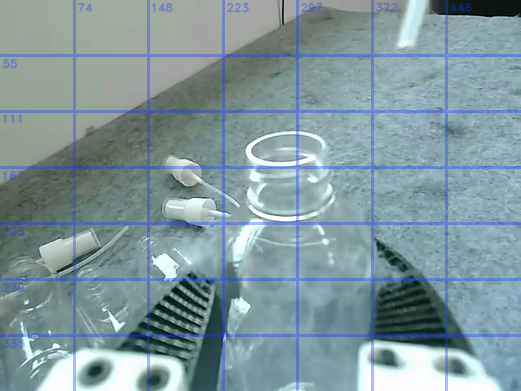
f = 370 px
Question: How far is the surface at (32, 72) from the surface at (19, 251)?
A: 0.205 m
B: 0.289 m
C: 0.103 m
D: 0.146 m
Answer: A: 0.205 m

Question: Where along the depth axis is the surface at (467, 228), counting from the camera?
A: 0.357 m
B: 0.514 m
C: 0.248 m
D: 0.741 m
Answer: C: 0.248 m

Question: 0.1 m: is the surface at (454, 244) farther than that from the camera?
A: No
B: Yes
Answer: B: Yes

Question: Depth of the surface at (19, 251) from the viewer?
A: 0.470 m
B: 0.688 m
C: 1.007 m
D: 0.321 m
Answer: D: 0.321 m

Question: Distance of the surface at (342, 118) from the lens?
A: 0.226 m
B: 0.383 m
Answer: B: 0.383 m

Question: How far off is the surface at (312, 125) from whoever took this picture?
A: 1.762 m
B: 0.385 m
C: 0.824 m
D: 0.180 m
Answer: B: 0.385 m

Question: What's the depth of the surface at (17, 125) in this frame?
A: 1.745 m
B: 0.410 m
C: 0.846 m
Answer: B: 0.410 m

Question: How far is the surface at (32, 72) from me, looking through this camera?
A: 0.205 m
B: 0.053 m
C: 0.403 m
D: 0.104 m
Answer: C: 0.403 m

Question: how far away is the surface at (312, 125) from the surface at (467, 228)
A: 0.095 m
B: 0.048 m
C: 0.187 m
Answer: C: 0.187 m

